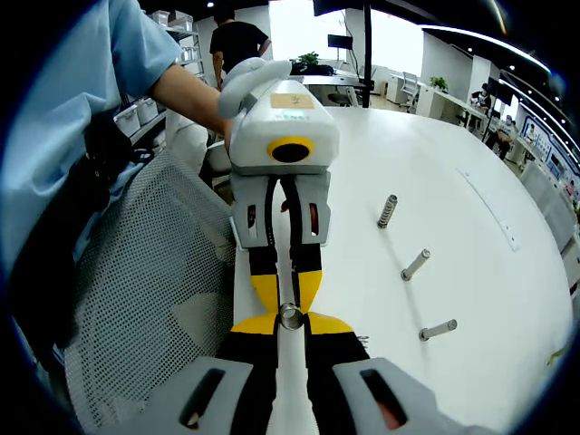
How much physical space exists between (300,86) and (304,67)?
2148 millimetres

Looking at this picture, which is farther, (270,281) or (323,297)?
(323,297)

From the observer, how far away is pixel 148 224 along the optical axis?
6.86 inches

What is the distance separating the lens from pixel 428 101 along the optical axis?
2244 mm

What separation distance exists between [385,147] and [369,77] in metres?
0.607

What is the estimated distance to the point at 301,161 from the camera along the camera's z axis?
12.7cm

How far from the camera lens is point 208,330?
0.634ft

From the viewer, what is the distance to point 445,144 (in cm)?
47.8

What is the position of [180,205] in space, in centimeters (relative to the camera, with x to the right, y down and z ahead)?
(-14.9, -2.6, 22.3)

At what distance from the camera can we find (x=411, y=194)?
31.4cm

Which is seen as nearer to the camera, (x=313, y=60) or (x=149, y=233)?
(x=149, y=233)

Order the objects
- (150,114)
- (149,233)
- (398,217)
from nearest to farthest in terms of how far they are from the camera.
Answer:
(149,233) → (398,217) → (150,114)

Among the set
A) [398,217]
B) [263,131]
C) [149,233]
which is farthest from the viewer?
[398,217]

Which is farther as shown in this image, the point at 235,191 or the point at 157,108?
the point at 157,108

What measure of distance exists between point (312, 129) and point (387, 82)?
4.909 meters

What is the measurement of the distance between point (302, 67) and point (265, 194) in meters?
2.168

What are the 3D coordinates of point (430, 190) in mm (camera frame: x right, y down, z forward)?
(284, -70, 320)

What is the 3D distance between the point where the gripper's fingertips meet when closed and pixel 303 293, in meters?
0.026

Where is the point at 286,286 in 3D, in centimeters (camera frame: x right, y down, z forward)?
(-0.8, 7.4, 22.0)

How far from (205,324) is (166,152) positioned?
0.223 m

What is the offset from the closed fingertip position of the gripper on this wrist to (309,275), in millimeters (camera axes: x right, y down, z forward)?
(9, -20, 26)

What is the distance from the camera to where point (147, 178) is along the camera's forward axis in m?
0.173

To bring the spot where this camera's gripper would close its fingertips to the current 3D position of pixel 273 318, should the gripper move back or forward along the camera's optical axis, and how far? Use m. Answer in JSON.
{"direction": "back", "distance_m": 0.026}

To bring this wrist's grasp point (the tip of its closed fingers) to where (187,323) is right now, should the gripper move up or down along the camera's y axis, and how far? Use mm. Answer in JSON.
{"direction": "down", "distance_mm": 53}

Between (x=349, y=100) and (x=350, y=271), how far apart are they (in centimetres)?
230.1

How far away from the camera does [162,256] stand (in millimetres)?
185

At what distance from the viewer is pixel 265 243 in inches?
5.85
